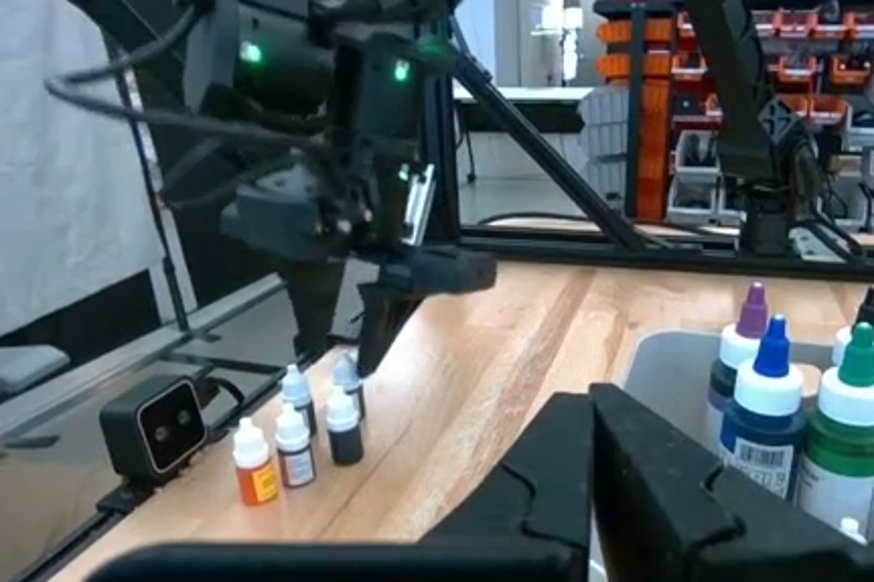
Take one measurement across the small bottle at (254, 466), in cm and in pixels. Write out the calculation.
Actual size ~ 4.7 cm
Edge pixels: (245, 418), (261, 501)
Apparent size = sqrt((261 - 245)**2 + (501 - 418)**2) = 85 px
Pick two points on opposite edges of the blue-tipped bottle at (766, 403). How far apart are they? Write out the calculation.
Actual size ~ 2.8 cm
Edge pixels: (735, 397), (799, 410)
Apparent size = sqrt((799 - 735)**2 + (410 - 397)**2) = 65 px
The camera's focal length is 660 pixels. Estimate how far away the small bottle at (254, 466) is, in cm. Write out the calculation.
Distance from the camera = focal length * actual size / apparent size = 660 * 4.7 / 85 = 36.5 cm
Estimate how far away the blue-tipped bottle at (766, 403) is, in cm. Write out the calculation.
Distance from the camera = focal length * actual size / apparent size = 660 * 2.8 / 65 = 28.4 cm
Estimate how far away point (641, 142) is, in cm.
254.7
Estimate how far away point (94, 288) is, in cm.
220.4
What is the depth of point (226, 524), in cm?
34.6
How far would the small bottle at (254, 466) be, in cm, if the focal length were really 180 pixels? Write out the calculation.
Distance from the camera = focal length * actual size / apparent size = 180 * 4.7 / 85 = 10.0 cm
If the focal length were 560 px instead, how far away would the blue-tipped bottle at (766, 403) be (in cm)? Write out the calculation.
Distance from the camera = focal length * actual size / apparent size = 560 * 2.8 / 65 = 24.1 cm
